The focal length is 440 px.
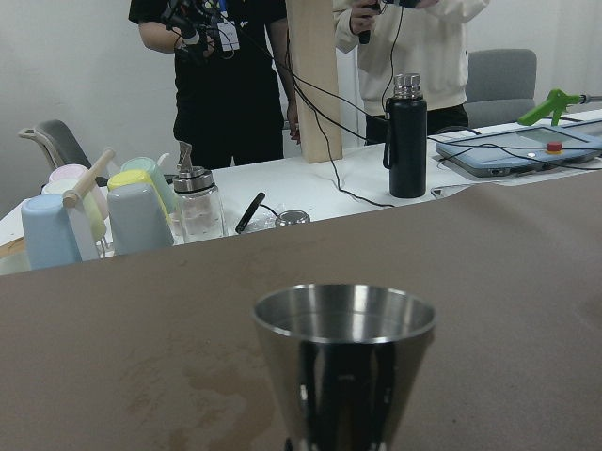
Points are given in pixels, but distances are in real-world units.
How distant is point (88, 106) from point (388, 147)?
72.53 inches

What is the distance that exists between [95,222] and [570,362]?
578 millimetres

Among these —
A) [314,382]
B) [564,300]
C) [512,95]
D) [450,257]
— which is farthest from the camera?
[512,95]

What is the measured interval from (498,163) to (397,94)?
27.5 centimetres

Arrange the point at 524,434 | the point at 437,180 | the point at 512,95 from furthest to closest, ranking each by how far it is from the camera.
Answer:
the point at 512,95 > the point at 437,180 > the point at 524,434

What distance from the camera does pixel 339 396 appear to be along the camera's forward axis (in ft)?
0.584

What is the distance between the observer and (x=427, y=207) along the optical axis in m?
0.544

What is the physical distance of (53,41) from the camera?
201.4 cm

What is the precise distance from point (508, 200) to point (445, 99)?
3.358 ft

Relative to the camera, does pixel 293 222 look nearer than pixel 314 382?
No

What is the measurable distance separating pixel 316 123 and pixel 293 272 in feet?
2.420

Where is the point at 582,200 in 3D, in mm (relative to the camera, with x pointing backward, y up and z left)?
(-515, 32, -332)

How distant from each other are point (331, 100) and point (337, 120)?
0.054 metres

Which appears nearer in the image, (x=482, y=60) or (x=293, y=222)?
(x=293, y=222)

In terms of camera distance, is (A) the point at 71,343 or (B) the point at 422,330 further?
(A) the point at 71,343

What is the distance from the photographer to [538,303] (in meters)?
0.349

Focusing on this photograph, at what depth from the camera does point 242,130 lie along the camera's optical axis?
4.954 feet

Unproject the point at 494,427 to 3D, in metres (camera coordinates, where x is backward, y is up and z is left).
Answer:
(-0.251, -0.115, -0.111)

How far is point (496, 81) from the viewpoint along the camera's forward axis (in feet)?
7.331

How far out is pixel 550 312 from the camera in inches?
13.32

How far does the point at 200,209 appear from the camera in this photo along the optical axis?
563 millimetres

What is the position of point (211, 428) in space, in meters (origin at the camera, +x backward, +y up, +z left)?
(-0.271, -0.125, 0.056)

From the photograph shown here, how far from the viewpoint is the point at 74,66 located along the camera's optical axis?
6.792 ft
